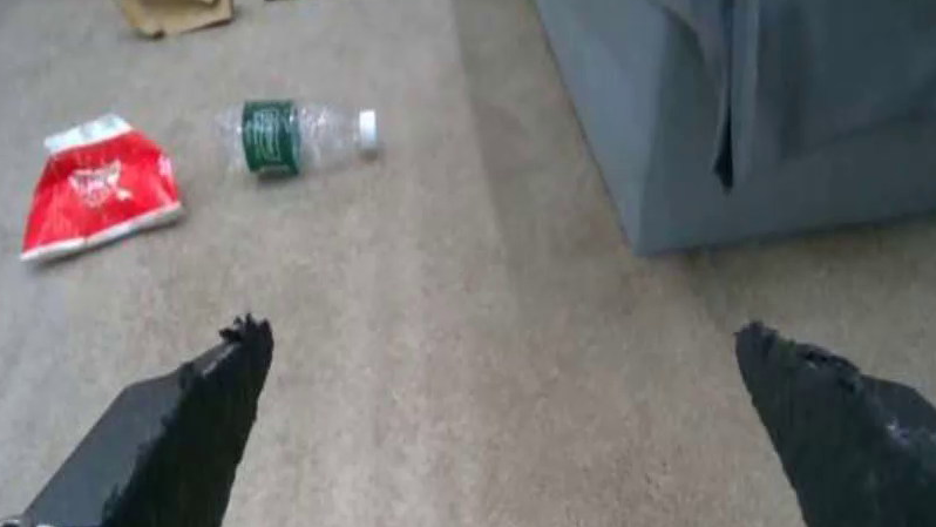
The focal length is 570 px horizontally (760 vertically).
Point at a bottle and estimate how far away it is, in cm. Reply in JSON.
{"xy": [272, 137], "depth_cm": 63.3}
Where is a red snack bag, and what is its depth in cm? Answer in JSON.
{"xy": [104, 187], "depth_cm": 62.0}
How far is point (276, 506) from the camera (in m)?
0.425
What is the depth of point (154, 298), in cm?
57.0
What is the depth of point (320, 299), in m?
0.548
